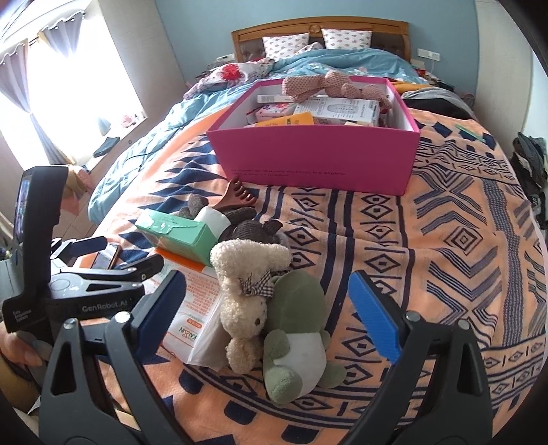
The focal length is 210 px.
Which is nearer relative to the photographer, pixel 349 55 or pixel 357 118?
pixel 357 118

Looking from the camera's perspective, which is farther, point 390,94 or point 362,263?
point 390,94

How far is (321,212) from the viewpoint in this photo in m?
0.28

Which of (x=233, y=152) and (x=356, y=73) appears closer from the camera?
(x=233, y=152)

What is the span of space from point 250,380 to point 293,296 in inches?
4.34

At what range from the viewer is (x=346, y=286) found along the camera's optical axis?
21.2 centimetres

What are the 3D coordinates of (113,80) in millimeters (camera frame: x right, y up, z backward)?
(-1697, 1501, -1521)

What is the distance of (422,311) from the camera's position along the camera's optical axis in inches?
6.46

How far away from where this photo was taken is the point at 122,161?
2.917 feet

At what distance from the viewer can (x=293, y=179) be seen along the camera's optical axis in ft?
1.02

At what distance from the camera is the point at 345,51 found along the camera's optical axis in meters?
1.12

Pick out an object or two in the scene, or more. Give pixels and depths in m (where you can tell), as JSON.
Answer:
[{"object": "bed", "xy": [445, 257]}, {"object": "cream plush rabbit", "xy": [247, 284], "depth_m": 0.145}, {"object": "pink box", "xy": [319, 157], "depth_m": 0.264}]

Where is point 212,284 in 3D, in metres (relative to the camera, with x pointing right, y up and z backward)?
(-0.052, -0.068, -0.193)

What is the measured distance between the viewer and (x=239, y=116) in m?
0.37

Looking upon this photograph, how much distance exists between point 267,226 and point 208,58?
2741 mm

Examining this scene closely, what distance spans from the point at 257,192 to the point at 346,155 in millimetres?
144

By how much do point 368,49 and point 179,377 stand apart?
6.296ft

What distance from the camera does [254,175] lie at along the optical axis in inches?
12.98
